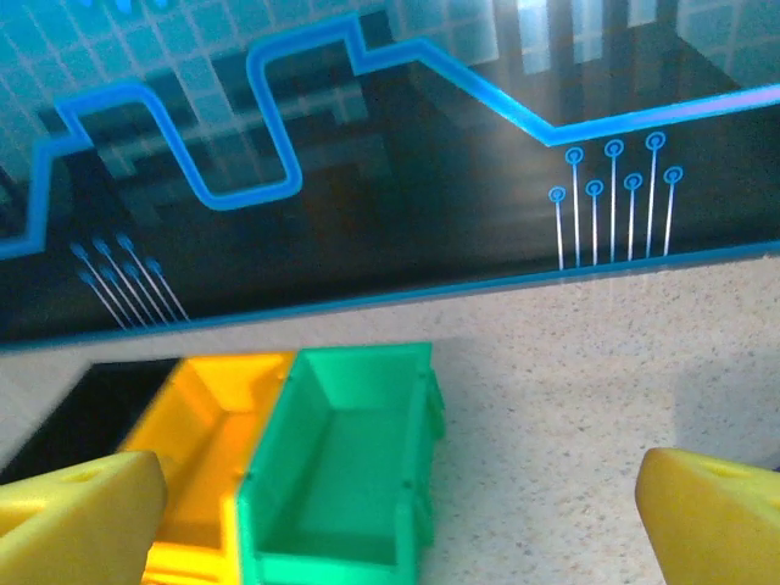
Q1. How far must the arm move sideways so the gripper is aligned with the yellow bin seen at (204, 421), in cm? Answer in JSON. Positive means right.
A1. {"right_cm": -18.8}

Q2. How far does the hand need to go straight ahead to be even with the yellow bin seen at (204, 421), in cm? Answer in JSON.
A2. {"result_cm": 29.8}

